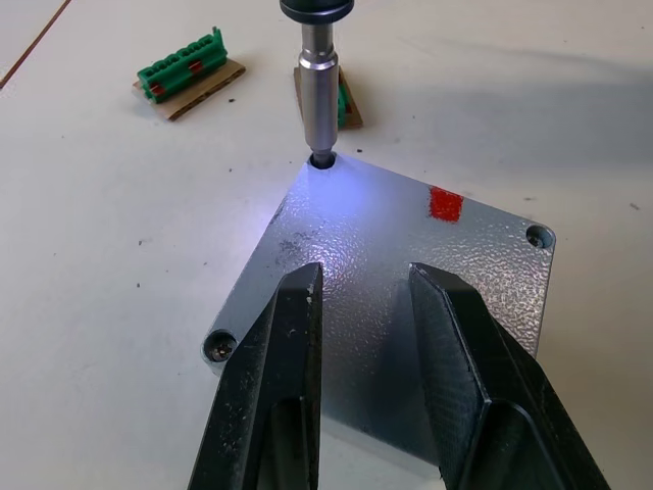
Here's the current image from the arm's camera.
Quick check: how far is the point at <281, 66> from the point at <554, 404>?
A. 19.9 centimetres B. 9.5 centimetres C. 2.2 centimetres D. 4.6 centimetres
A
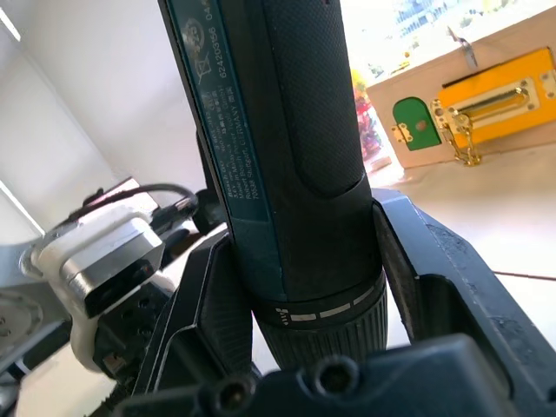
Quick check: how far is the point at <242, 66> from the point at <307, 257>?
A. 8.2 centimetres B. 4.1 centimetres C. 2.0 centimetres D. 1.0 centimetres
B
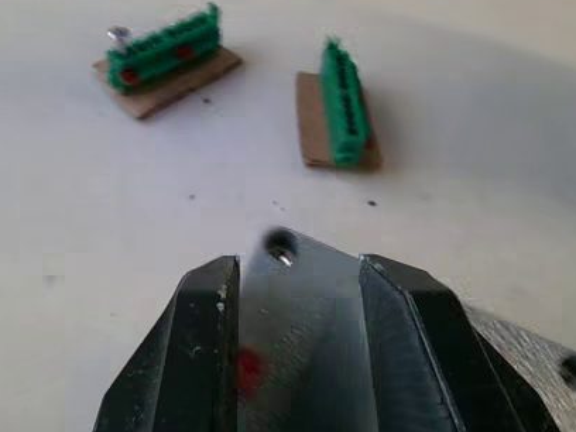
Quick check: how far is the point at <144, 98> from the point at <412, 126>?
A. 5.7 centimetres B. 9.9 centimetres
B
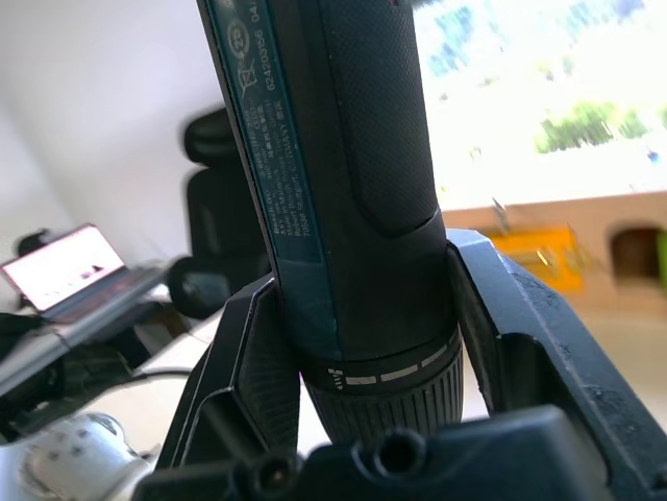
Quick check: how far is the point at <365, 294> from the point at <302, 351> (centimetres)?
1.9 centimetres.
